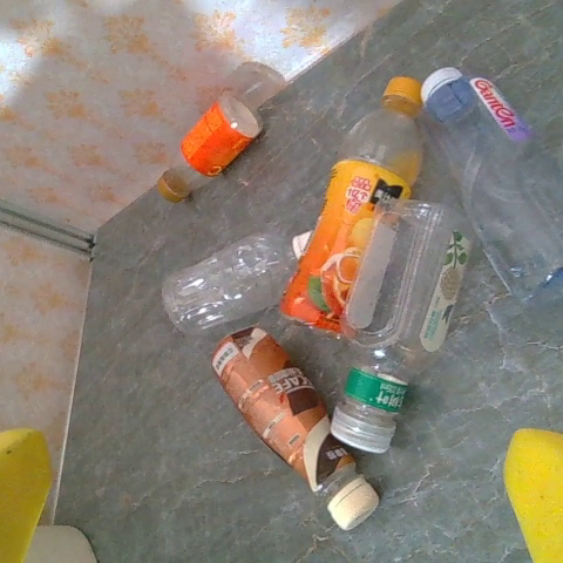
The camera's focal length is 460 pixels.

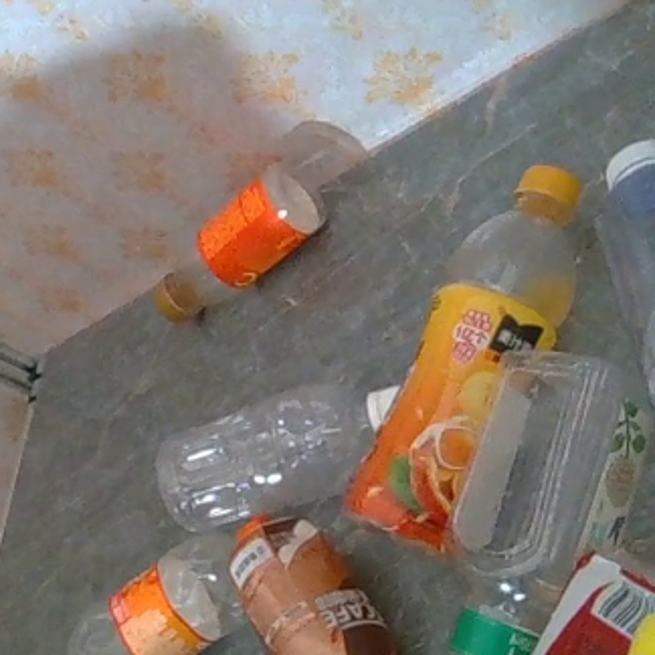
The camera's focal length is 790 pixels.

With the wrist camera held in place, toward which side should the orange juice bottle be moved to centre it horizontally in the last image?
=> left
